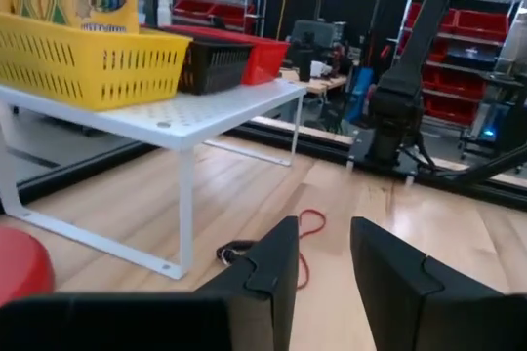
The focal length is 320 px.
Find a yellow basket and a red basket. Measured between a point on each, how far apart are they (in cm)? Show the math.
Yellow basket: at (98, 71), depth: about 22.5 cm
Red basket: at (484, 25), depth: about 322.5 cm
Gap across the image: about 255.6 cm
Depth gap = 322.5 - 22.5 = 300.0 cm
Distance = sqrt(gap across the image^2 + depth gap^2) = sqrt(255.6^2 + 300.0^2) = 394.1 cm
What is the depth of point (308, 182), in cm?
50.3
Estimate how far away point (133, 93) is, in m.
0.262
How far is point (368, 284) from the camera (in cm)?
8.7
